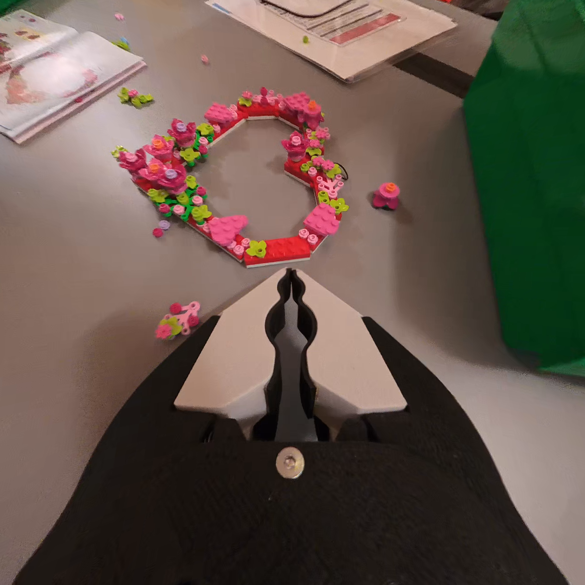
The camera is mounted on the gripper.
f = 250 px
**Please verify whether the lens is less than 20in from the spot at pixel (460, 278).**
yes

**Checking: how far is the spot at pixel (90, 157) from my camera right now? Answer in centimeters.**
about 23.3cm

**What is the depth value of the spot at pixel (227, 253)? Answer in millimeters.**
about 191mm

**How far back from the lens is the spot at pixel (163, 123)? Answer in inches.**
about 10.0in

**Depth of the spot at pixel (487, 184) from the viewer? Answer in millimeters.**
about 200mm

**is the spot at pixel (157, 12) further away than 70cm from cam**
no

